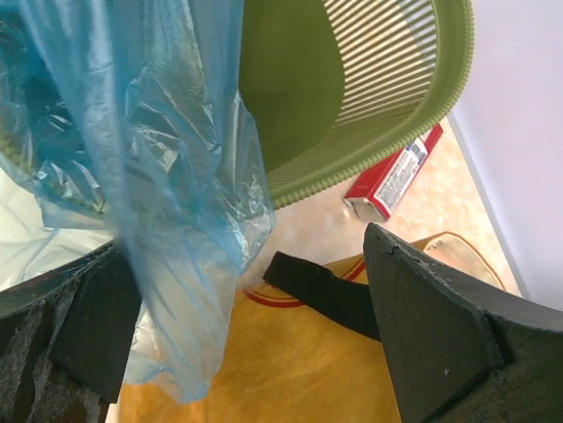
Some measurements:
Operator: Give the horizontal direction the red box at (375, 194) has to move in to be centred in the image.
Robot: left
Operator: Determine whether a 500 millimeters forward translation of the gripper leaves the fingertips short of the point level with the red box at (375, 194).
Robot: No.
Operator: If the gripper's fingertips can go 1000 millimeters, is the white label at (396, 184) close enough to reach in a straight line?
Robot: Yes.
